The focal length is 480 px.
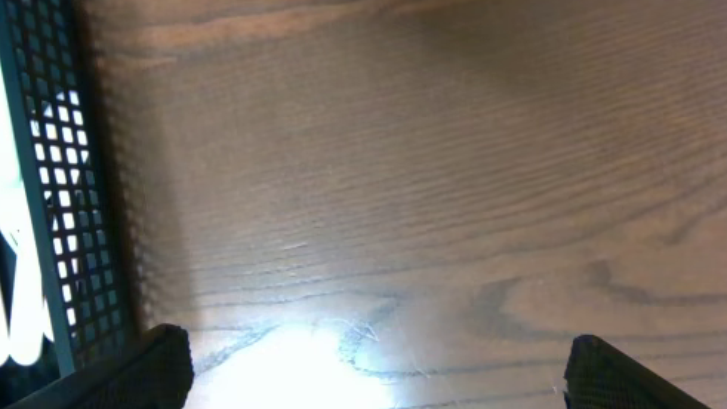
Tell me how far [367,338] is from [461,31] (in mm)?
205

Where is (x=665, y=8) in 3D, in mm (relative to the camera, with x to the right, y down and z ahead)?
(192, -125, 295)

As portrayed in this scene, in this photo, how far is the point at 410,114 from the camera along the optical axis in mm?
304

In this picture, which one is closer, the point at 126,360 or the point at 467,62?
the point at 126,360

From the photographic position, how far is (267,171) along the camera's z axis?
31.0cm

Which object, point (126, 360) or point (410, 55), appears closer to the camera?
point (126, 360)

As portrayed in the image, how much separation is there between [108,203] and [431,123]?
0.692 ft

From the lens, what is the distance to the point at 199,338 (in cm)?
31.7

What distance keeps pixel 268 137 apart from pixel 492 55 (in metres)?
0.15

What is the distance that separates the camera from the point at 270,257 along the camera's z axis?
0.31 metres

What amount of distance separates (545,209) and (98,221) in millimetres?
275

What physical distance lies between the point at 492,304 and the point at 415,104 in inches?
5.39

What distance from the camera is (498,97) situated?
0.990 feet

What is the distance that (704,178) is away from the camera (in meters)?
0.30

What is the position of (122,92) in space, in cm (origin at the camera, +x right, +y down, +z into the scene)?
(-15.6, -7.2, 31.1)

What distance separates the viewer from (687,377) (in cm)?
30.4

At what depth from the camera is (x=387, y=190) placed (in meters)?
0.31

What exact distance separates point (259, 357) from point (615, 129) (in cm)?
27.1

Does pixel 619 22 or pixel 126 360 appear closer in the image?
pixel 126 360

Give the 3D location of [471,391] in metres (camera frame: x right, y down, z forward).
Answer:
(0.070, 0.121, 0.311)

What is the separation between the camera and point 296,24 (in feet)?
1.00
